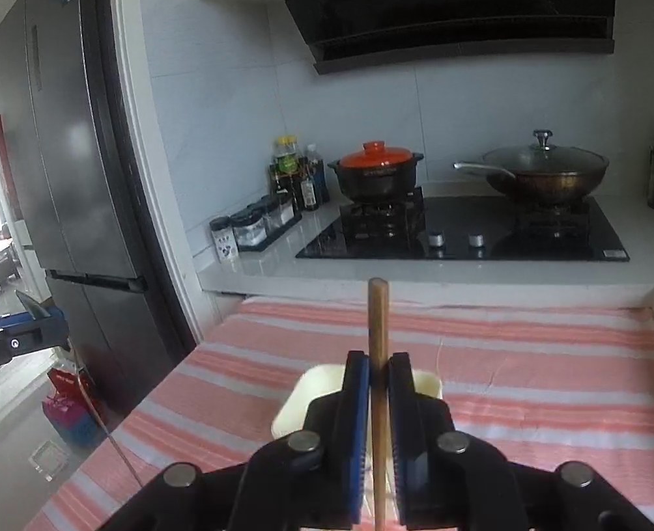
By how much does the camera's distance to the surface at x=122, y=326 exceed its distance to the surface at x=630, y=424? 847 mm.
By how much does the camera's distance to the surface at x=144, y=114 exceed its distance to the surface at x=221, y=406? 200 mm.
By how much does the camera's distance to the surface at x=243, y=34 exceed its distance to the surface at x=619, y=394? 669 mm.
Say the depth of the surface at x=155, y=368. 1240 mm.
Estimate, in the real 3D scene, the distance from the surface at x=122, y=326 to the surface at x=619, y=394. 1361 mm.
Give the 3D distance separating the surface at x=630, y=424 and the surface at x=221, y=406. 610 mm.
